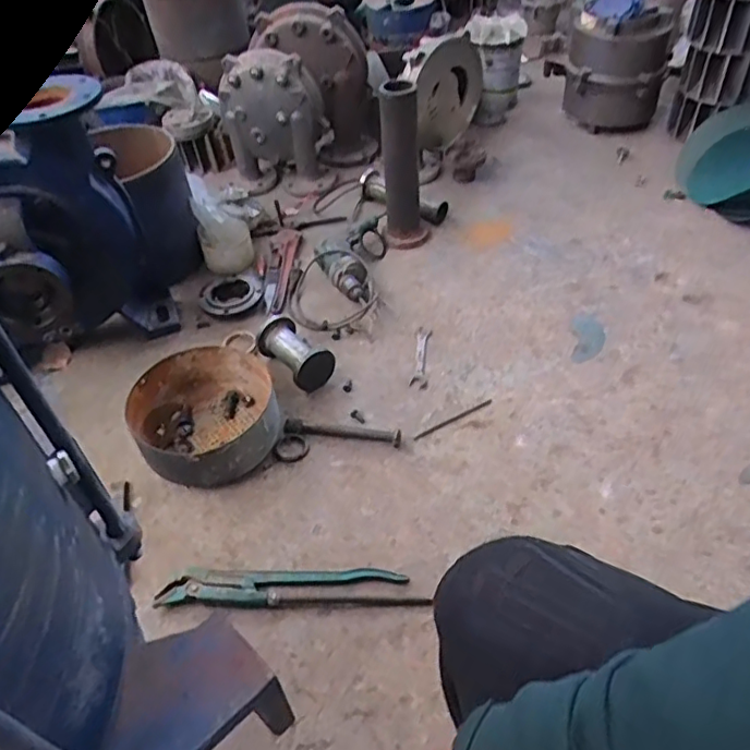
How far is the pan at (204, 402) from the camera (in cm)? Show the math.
Opposite edges: (132, 439), (274, 392)
Real size: about 27.2 cm
Apparent size = sqrt((274 - 132)^2 + (439 - 392)^2) = 150 px
Focal length: about 630 px
Depth = focal length * real size / apparent size = 630 * 27.2 / 150 = 114.2 cm
